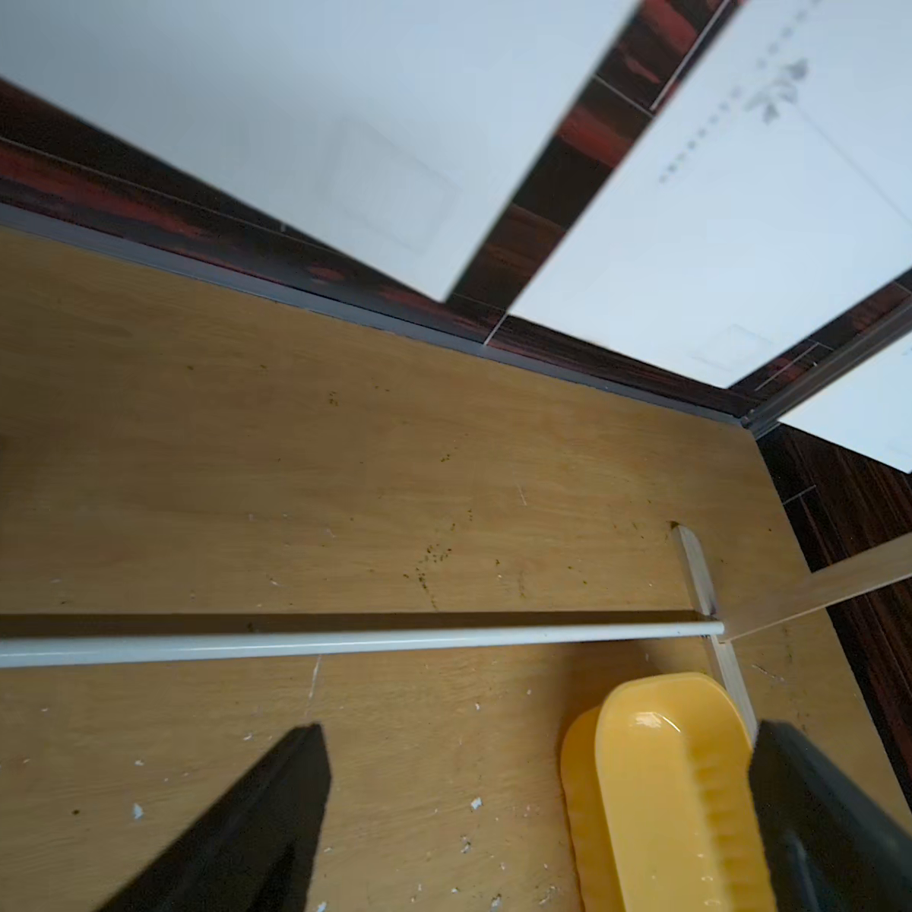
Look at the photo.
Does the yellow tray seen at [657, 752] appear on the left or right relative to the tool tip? I'd say right.
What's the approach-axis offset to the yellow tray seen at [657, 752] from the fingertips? Around 22.2cm to go.
